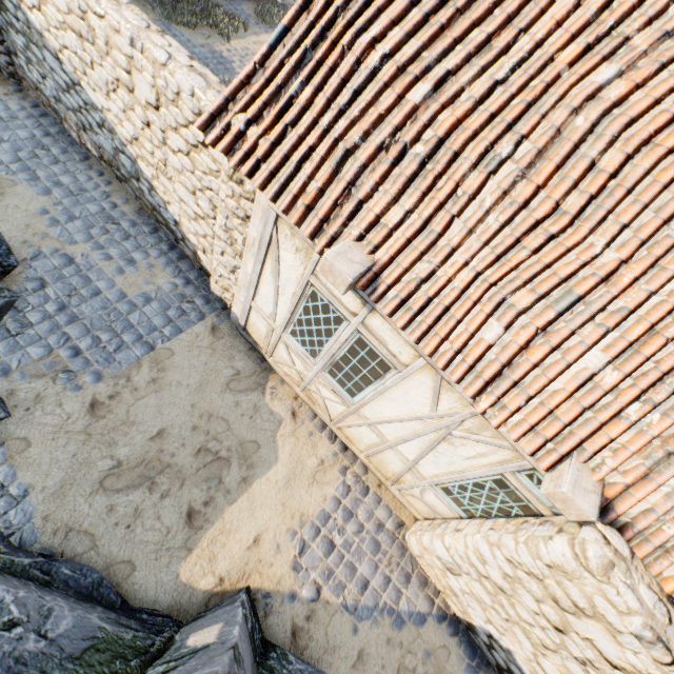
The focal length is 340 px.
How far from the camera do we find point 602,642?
3.18 m

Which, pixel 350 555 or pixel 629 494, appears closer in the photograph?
pixel 629 494

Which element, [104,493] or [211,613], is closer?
[211,613]

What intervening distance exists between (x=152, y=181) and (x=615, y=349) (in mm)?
6700

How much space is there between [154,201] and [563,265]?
6.27 m

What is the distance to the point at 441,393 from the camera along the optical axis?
360cm

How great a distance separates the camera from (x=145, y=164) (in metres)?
5.45

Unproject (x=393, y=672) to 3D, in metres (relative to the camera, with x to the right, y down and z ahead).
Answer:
(0.75, 4.47, 4.49)

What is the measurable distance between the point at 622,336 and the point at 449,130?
2.45m

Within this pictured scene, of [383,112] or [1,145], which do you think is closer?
[383,112]

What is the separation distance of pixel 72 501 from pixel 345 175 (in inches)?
195

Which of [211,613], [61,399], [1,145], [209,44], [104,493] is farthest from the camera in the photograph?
[209,44]

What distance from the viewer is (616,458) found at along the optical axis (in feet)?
9.98

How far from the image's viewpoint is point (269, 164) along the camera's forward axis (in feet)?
11.4

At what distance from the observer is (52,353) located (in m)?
4.74

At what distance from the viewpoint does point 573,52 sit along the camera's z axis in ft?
9.62

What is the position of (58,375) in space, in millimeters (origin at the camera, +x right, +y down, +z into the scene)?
(-3839, 530, 4645)

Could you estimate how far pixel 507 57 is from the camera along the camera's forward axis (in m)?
3.07

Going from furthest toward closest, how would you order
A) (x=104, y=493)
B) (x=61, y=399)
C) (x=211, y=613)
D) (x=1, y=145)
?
(x=1, y=145), (x=61, y=399), (x=104, y=493), (x=211, y=613)

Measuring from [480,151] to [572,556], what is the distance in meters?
3.77

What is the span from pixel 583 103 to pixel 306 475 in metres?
5.46

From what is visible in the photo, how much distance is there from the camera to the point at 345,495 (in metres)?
5.32

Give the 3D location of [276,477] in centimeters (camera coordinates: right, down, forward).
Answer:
(-91, 211, 507)
